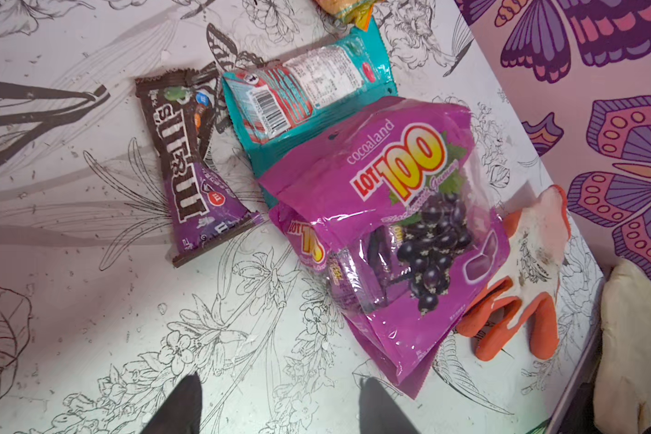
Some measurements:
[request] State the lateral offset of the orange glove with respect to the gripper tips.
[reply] right: 0.240 metres
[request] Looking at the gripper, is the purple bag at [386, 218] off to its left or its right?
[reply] right
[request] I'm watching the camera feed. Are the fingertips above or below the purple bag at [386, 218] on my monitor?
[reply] below
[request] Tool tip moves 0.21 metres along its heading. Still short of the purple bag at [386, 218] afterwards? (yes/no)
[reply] no
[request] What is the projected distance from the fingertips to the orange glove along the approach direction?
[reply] 0.183 metres
